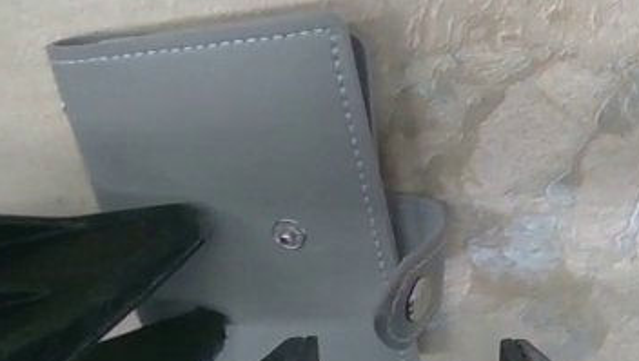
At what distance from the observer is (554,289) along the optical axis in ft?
0.638

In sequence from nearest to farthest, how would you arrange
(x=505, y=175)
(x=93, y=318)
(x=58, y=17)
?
1. (x=93, y=318)
2. (x=505, y=175)
3. (x=58, y=17)

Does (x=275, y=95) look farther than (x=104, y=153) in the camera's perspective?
No

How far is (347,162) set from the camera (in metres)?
0.185

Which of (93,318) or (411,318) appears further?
(411,318)

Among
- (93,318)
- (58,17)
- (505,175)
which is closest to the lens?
(93,318)

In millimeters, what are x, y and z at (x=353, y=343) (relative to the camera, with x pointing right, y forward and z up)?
(9, 207, -43)

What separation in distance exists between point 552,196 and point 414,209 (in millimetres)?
34

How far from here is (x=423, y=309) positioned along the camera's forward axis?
0.209 meters

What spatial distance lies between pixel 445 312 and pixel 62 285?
3.76 inches

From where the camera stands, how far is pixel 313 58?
17.9 centimetres

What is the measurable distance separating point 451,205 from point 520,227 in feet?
0.059

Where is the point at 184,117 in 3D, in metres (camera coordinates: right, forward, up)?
(-0.031, 0.195, 0.015)

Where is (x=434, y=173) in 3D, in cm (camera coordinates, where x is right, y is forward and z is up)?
(2.9, 19.1, 0.2)

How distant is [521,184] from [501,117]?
1.8 cm

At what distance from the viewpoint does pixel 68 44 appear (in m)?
0.208

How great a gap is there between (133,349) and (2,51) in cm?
8.4

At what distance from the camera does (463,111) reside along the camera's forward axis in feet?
0.598

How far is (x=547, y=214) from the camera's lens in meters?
0.187

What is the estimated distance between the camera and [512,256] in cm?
19.5

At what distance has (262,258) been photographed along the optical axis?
8.01 inches
